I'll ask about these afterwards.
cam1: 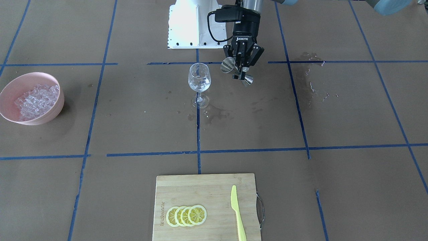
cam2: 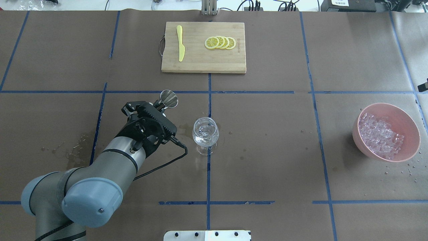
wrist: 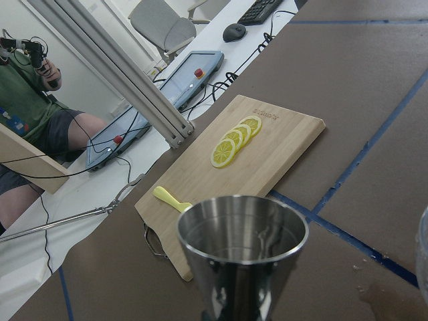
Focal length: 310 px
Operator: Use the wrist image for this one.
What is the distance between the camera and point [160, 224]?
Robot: ~561 millimetres
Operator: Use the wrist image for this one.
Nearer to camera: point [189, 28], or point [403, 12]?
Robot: point [403, 12]
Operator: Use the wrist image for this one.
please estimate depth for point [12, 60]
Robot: ~1471 millimetres
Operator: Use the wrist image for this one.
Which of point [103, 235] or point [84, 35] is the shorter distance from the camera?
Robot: point [84, 35]
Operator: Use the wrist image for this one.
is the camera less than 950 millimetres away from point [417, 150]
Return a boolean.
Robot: true
